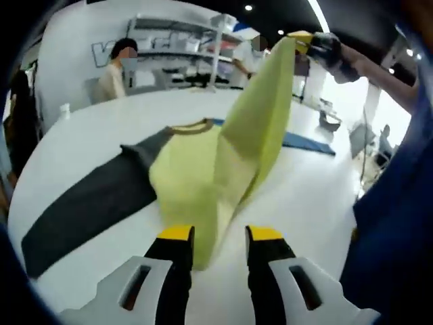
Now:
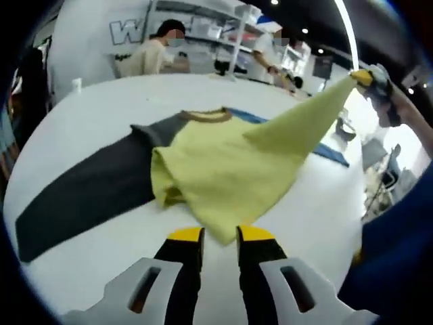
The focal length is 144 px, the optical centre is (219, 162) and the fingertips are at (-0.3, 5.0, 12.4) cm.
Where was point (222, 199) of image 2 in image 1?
[207, 204]
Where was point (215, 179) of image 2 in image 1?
[198, 187]
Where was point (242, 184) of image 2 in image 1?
[224, 188]
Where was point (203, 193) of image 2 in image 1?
[190, 203]
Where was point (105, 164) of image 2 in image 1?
[100, 183]
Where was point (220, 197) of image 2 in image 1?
[205, 203]
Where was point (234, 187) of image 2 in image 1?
[217, 192]
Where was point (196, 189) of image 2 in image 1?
[183, 200]
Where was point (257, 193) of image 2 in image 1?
[238, 194]
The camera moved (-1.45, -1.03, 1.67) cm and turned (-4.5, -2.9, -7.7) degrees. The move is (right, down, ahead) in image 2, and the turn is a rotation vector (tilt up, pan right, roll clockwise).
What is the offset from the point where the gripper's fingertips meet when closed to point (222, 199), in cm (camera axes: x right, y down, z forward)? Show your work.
Match in image 1: (207, 204)
Lens distortion: small
Without the rotation = (207, 204) rotated by (4.5, 2.9, 7.7) degrees = (210, 190)
Disparity in x = 210 − 222 = -12 px
Pixels from centre = 210 − 219 = -9 px
Depth = (focal length × move right − pixels from centre × move ahead) / disparity = (144 × (-1.45) − (-9) × 1.67) / (-12) = (-208.8 − (-15.03)) / (-12) = -193.77 / (-12) = 16.1 cm
Right of the camera = (x − centre x) × depth / focal length = (222 − 219) × 16.1 / 144 = 0.3 cm
Down from the camera = (y − centre y) × depth / focal length = (199 − 162) × 16.1 / 144 = 4.1 cm
Offset = (right, down, depth) − fingertips = (0.3, 4.1, 16.1) − (-0.3, 5.0, 12.4) = (0.6, -0.9, 3.7) cm
Would closing now pinch that exact spot? no
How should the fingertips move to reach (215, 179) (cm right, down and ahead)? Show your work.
Match in image 1: (198, 187)
Lens distortion: too large to triangulate
Estimated depth ≈ 17.0 cm
Right of the camera = (x − centre x) × depth / focal length = (215 − 219) × 17.0 / 144 = -0.5 cm
Down from the camera = (y − centre y) × depth / focal length = (179 − 162) × 17.0 / 144 = 2.0 cm
Offset = (right, down, depth) − fingertips = (-0.5, 2.0, 17.0) − (-0.3, 5.0, 12.4) = (-0.2, -3.0, 4.6) cm
Would closing now pinch that exact spot? no
